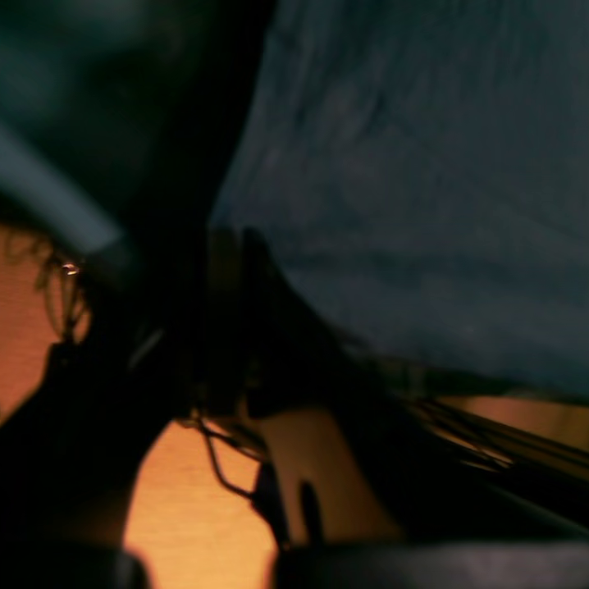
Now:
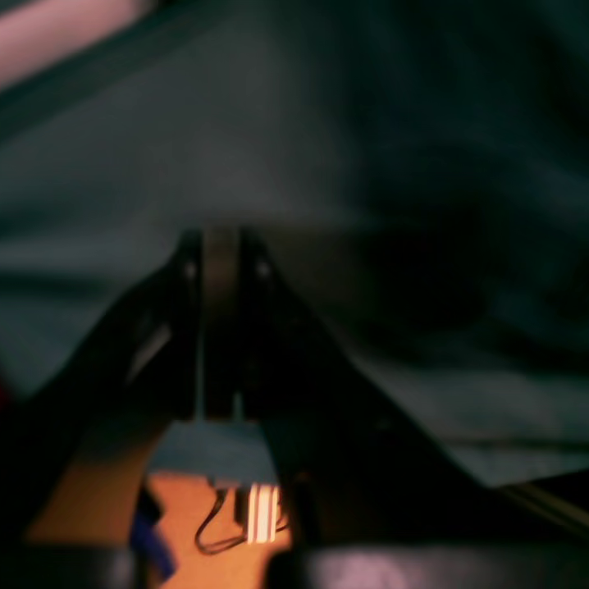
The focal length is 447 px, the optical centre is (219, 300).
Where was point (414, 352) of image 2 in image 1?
[350, 210]
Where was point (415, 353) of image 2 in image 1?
[350, 212]
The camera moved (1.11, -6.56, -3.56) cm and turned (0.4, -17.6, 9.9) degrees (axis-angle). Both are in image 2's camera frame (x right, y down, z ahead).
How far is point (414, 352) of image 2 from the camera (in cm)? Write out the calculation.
Match in image 1: (350, 210)
Lens distortion: small
With the camera's turn undone = (350, 210) rotated by (-0.4, 17.6, -9.9) degrees = (497, 163)
Shift in y = 163 - 352 = -189 px
Pixels from centre = 163 - 300 = -137 px
Depth = (focal length * move down - pixels from centre * move ahead) / shift = (447 * (-6.56) - (-137) * (-3.56)) / (-189) = (-2932.32 - 487.72) / (-189) = -3420.04 / (-189) = 18.1 cm
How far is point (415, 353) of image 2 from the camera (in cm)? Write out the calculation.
Match in image 1: (350, 212)
Lens distortion: small
With the camera's turn undone = (350, 212) rotated by (-0.4, 17.6, -9.9) degrees = (498, 165)
Shift in y = 165 - 353 = -188 px
Pixels from centre = 165 - 300 = -135 px
Depth = (focal length * move down - pixels from centre * move ahead) / shift = (447 * (-6.56) - (-135) * (-3.56)) / (-188) = (-2932.32 - 480.6) / (-188) = -3412.92 / (-188) = 18.2 cm
